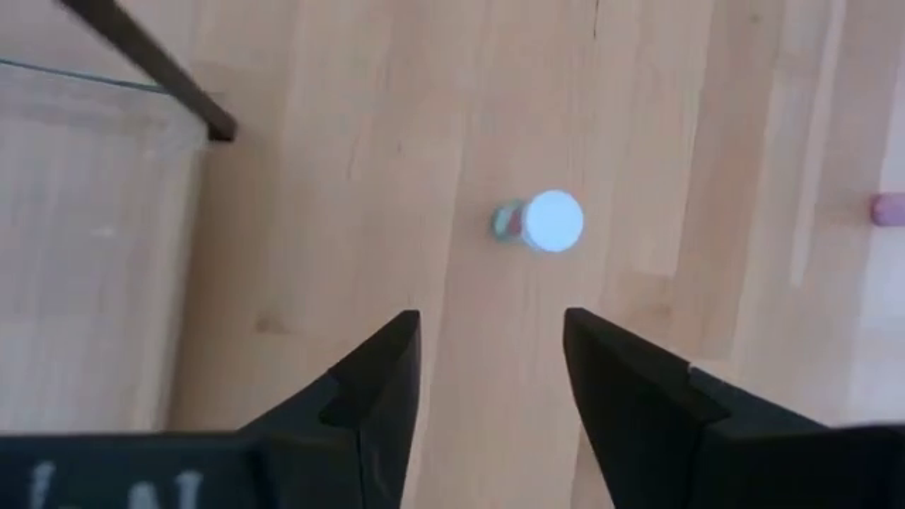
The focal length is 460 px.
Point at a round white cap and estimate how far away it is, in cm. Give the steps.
Position in the image: (555, 217)
Endpoints: (550, 191), (555, 251)
Size in pixels = √((555 - 550)² + (251 - 191)²) = 60 px
Physical size ≈ 2.5 cm
Distance from the camera = focal length × physical size / size in pixels = 460 × 2.5 / 60 = 19.2 cm
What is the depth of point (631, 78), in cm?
26.8
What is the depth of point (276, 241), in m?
0.238
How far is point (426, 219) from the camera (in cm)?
25.2
